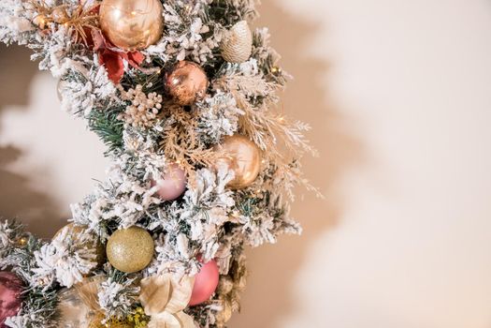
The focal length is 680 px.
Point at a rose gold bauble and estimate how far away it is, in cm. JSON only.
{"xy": [240, 159], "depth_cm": 86.8}
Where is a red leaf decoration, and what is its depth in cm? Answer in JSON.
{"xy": [114, 56], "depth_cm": 83.4}
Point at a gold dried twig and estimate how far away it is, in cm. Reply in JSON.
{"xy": [185, 142], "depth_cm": 86.3}
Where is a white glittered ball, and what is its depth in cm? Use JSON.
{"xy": [238, 43], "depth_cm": 87.6}
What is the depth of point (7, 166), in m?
0.903
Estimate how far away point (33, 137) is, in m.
0.907
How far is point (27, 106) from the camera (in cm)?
90.3
